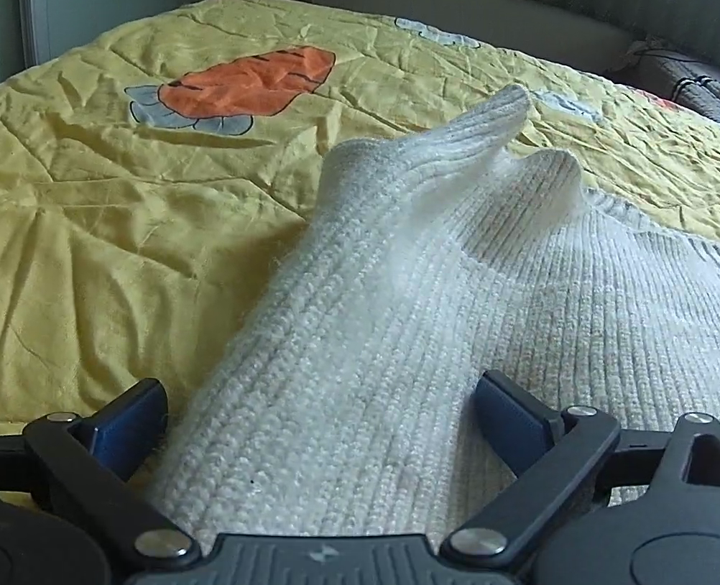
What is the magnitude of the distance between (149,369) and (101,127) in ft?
0.555

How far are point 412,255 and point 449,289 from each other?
0.050ft

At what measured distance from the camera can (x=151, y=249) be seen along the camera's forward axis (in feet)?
0.643

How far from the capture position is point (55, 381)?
5.64 inches

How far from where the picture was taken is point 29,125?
251 millimetres

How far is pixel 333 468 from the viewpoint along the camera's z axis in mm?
104

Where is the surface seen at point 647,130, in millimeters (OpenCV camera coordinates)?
(282, -151, 452)

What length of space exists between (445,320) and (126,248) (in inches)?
4.93

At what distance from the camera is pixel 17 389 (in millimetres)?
137

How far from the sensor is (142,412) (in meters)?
0.115

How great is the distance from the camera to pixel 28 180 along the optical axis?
21.4 cm

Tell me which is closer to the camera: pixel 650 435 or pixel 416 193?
pixel 650 435

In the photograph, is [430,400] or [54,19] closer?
[430,400]

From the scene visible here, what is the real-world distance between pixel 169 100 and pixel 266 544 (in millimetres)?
301

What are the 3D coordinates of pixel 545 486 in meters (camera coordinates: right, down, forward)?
(0.029, 0.030, 0.076)

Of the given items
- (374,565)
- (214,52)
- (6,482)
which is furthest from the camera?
(214,52)

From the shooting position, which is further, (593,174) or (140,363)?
(593,174)

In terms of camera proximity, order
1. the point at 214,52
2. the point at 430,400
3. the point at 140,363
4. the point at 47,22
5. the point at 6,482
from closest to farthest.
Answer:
the point at 6,482 < the point at 430,400 < the point at 140,363 < the point at 214,52 < the point at 47,22

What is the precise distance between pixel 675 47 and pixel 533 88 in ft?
3.360

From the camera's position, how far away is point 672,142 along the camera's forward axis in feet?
1.422

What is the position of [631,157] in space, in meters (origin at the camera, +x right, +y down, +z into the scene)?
(0.213, -0.101, 0.372)

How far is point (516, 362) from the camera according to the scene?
147 millimetres

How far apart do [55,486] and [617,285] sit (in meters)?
0.179
